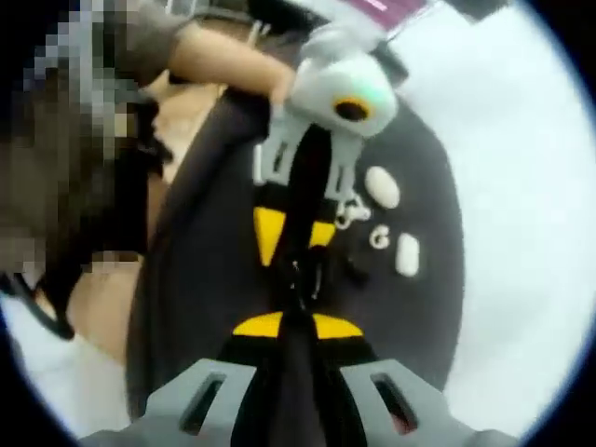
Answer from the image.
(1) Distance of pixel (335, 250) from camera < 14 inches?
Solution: Yes
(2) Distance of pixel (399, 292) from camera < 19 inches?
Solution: Yes
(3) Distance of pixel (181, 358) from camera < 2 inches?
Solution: No
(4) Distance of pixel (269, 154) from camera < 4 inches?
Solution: No
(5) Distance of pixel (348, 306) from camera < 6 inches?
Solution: No
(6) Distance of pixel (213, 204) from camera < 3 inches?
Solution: No
